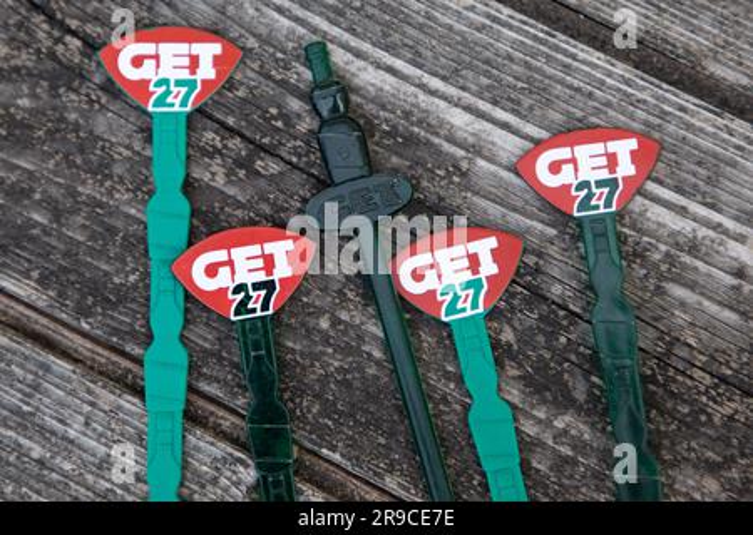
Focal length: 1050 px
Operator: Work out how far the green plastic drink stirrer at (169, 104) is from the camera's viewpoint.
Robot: 22.0cm.
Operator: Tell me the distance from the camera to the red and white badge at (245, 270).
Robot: 21.6cm.
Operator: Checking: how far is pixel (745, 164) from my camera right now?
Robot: 22.2cm.
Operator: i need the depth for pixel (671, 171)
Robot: 22.2cm.
